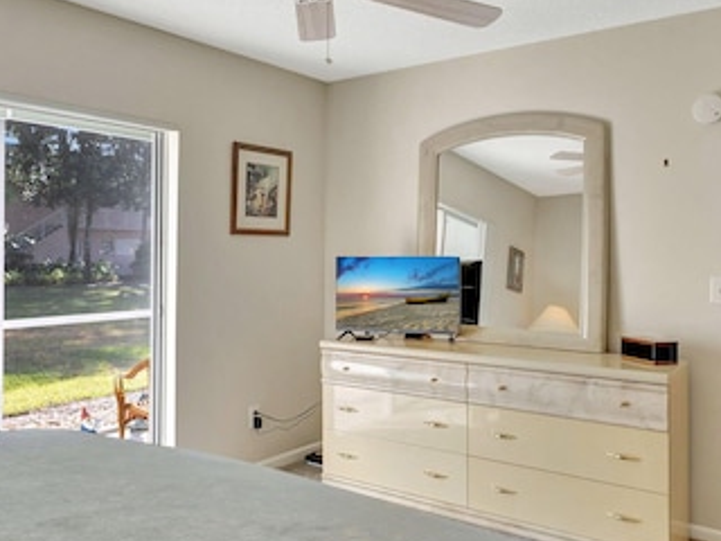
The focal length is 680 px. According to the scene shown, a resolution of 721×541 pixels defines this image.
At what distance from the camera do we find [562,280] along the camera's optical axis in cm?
357

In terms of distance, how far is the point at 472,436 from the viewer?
3385mm

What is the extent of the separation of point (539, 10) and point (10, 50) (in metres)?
2.38

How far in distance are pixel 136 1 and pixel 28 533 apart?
95.2 inches

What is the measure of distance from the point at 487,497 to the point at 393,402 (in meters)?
0.66

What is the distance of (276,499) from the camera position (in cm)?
167

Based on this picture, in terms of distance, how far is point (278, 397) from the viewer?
170 inches

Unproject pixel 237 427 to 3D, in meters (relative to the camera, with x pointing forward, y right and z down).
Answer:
(4.05, -0.71, 0.90)

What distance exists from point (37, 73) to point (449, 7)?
6.36 ft

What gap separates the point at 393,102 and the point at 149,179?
156 cm

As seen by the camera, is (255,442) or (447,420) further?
(255,442)

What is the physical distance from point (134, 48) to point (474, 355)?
7.55 ft

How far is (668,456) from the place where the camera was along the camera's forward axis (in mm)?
2875

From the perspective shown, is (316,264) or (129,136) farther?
(316,264)

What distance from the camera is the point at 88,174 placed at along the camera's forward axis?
342 centimetres

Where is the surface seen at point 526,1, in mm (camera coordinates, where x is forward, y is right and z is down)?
(2983, 746, -1216)

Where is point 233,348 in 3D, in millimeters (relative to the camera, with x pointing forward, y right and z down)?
(4023, -740, 443)

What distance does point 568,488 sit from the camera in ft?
10.2

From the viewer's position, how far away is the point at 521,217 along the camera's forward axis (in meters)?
3.73

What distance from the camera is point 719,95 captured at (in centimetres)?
307

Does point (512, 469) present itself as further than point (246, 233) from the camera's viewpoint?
No
